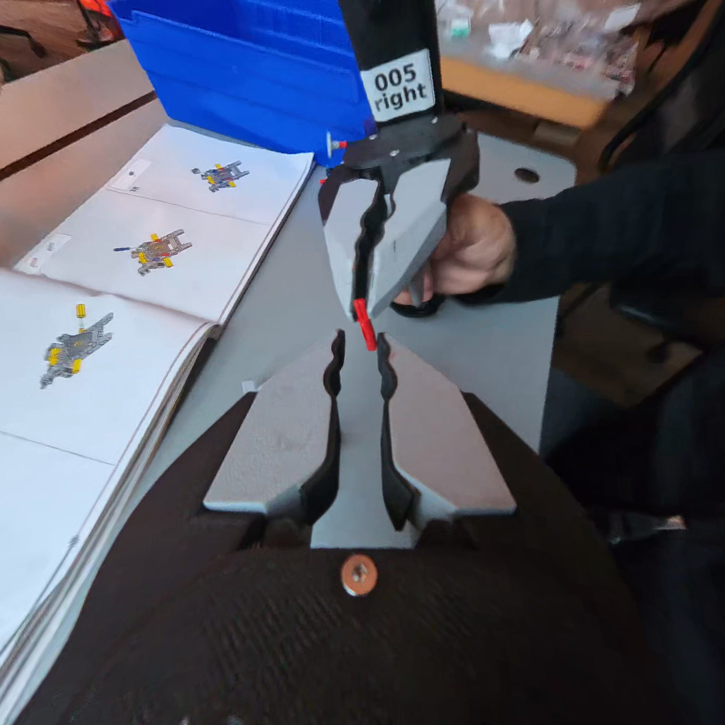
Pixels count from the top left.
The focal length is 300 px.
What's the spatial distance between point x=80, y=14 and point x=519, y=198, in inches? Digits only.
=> 135.8
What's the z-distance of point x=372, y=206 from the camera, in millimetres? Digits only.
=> 152
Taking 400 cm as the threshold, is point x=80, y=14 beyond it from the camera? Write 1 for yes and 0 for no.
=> 0
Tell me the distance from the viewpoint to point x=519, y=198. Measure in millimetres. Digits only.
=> 386
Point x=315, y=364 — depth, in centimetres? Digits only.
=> 10.8
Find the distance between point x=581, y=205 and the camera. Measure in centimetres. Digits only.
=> 27.0
